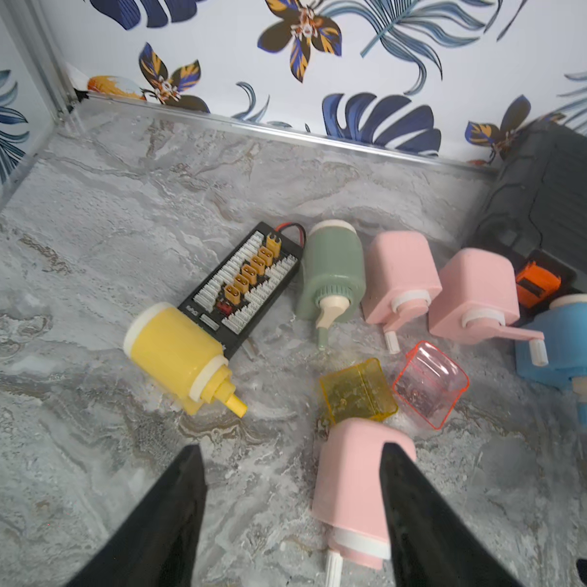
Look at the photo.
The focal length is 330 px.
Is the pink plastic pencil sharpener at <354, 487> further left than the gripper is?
no

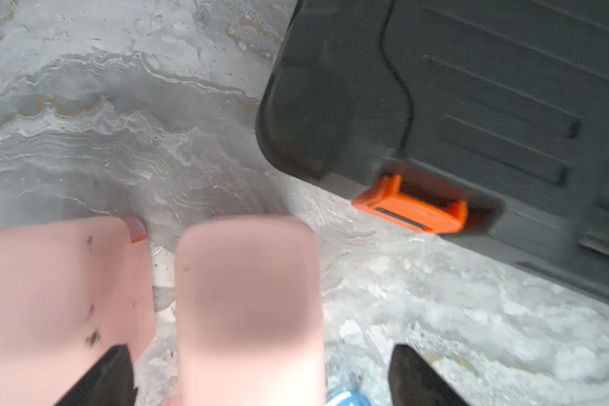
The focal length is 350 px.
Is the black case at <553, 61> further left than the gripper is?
no

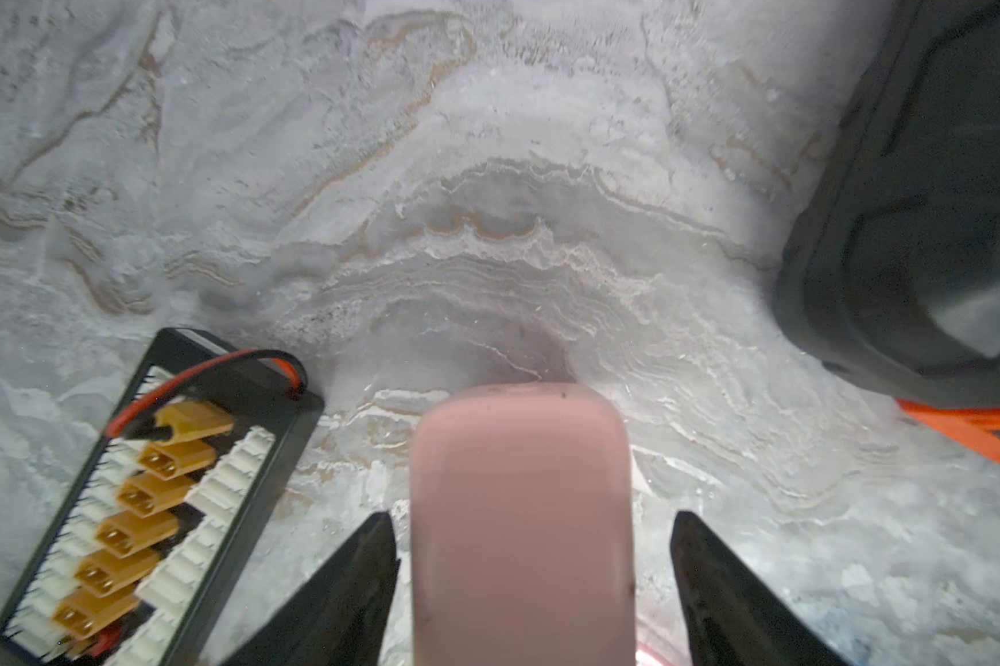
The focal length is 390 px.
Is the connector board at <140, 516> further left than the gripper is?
yes

